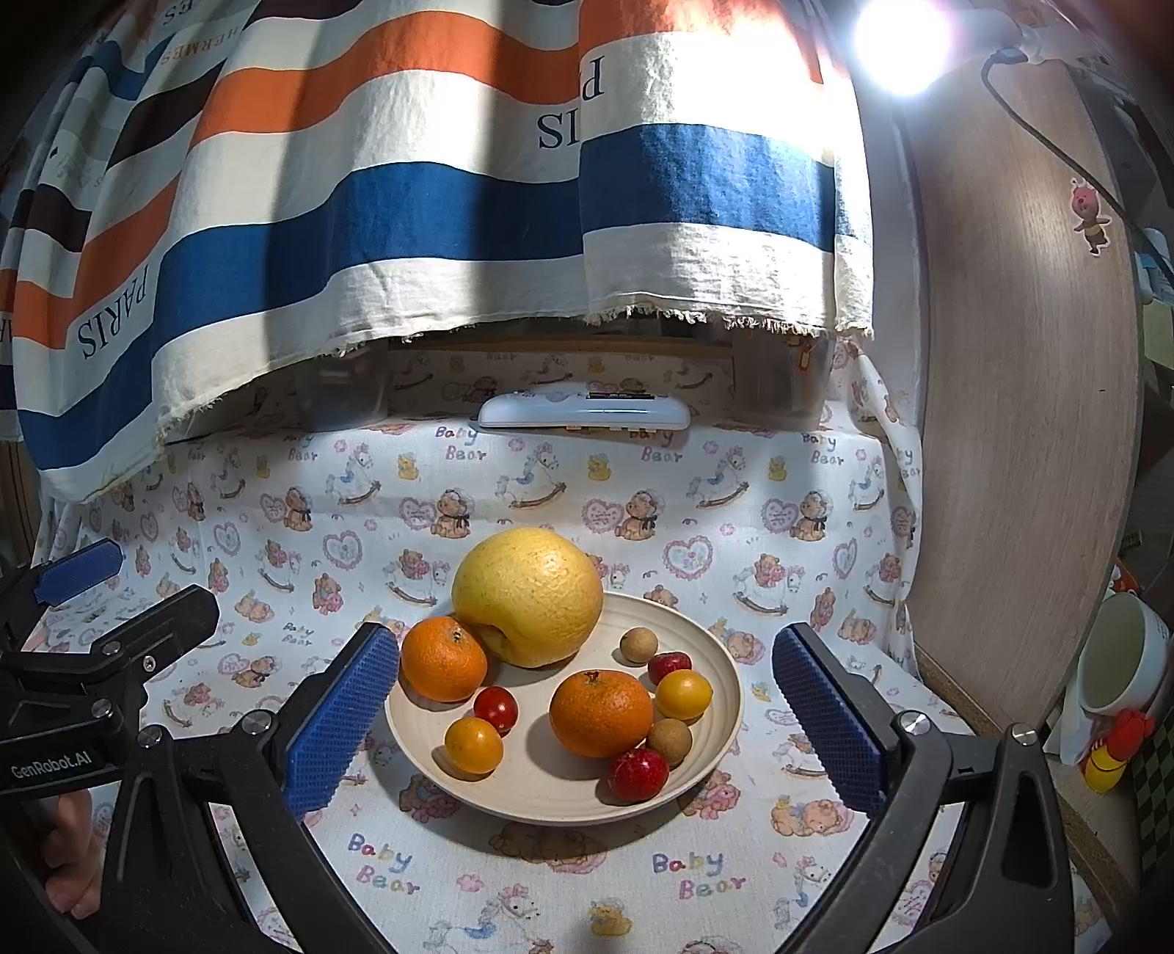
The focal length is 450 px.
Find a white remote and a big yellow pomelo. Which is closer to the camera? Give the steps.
White remote: at (569, 405), depth ~ 28.7 cm
Big yellow pomelo: at (527, 591), depth ~ 23.2 cm
Compare the depths: 23.2 < 28.7
Closer to the camera: big yellow pomelo
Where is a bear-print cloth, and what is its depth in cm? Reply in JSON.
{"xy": [752, 531], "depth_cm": 31.4}
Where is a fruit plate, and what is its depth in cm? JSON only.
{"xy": [540, 783], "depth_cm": 18.2}
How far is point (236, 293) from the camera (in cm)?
20.1
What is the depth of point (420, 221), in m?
0.217
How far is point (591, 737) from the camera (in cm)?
18.3
